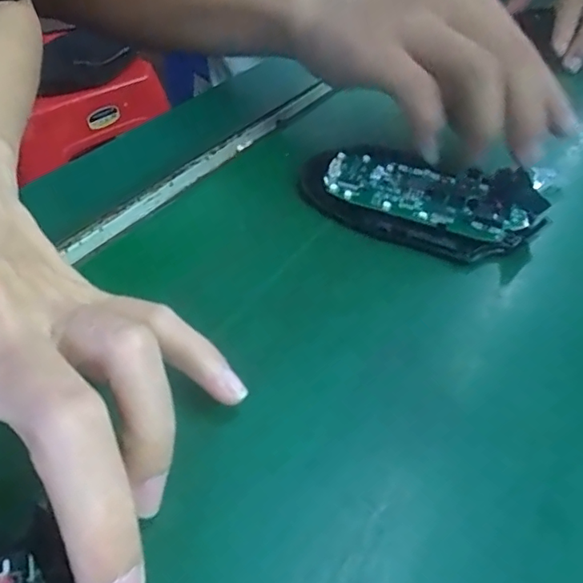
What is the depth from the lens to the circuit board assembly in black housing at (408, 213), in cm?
25.2
